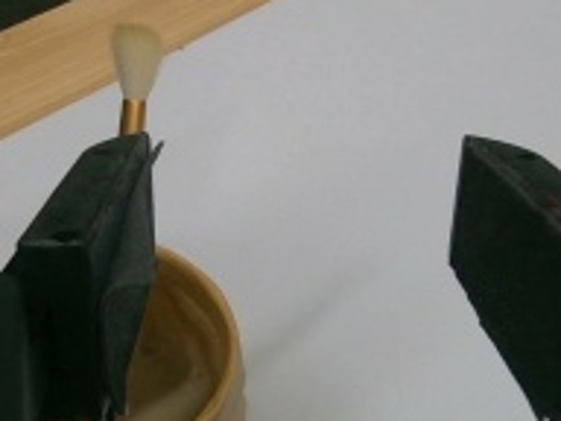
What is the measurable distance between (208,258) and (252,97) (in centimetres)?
9.7

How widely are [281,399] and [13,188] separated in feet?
0.504

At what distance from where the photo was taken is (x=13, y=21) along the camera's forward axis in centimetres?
137.0

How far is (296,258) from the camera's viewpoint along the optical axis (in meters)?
0.275

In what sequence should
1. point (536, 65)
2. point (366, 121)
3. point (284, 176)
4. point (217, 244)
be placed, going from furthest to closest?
point (536, 65)
point (366, 121)
point (284, 176)
point (217, 244)

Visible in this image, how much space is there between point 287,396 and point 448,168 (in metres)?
0.135

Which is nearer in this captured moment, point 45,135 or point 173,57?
point 45,135

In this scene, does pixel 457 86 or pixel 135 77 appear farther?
pixel 457 86

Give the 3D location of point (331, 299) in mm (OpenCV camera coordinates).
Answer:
(20, 36, 266)

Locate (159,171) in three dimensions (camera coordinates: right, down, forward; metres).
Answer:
(-0.058, -0.019, 0.297)

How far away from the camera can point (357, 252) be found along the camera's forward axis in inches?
10.99

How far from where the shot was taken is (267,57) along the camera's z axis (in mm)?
344

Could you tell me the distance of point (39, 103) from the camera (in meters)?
0.343

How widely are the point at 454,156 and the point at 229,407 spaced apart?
18.9 centimetres

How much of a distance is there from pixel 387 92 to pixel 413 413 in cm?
16.4

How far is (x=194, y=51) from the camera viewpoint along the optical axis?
0.343 metres

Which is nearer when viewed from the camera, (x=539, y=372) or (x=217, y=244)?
(x=539, y=372)

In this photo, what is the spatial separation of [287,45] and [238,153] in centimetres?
8.2

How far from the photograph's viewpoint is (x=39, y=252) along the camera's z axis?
73 millimetres

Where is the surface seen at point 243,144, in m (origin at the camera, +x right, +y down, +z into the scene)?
(-0.018, -0.032, 0.309)

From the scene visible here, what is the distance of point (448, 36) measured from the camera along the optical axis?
0.360 meters

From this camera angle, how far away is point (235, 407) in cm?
18.0

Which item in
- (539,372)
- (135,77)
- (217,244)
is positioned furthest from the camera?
(217,244)
